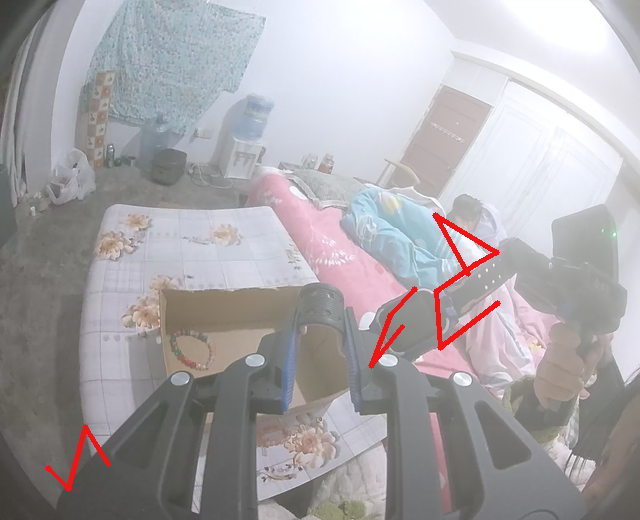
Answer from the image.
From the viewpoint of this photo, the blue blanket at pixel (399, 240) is 0.855 m away.
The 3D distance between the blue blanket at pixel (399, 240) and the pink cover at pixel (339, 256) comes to 0.244 m.
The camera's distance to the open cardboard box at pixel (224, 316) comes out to 0.440 m.
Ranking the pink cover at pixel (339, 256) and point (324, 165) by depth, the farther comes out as point (324, 165).
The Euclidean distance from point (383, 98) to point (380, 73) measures 0.318 m.
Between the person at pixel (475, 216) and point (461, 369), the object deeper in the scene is the person at pixel (475, 216).
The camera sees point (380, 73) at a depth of 2.063 m.
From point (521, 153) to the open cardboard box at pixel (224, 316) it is 3.058 m.
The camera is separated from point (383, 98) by 2.313 m.
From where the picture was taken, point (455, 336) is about 0.704 m away.
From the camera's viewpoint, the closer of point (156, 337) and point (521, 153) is point (156, 337).
